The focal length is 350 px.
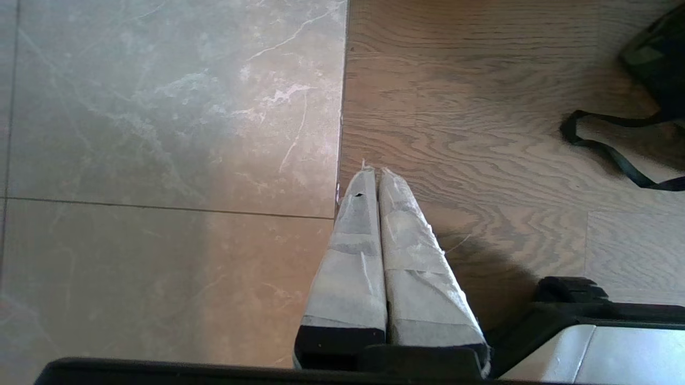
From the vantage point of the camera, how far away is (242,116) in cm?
57.9

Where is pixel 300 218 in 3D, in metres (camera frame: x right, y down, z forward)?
(-0.087, 0.029, 0.574)

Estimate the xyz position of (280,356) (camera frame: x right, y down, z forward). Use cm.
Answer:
(-12.0, 25.5, 55.9)

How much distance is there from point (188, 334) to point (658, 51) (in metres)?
0.854

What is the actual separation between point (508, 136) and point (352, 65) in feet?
0.951

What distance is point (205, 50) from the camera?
582 mm

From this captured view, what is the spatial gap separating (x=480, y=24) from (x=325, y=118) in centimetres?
30.7

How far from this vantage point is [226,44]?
22.95 inches

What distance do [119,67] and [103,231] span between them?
0.936ft

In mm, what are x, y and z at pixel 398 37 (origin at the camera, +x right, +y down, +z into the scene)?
(79, -281, 580)

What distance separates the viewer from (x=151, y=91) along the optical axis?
577 mm

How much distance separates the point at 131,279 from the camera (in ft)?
1.860

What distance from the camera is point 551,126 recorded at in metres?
0.574

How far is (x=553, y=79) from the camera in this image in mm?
574

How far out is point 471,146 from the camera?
57.7 centimetres

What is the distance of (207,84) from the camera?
1.902 feet

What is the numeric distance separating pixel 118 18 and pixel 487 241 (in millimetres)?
747

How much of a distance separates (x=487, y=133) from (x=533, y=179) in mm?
109
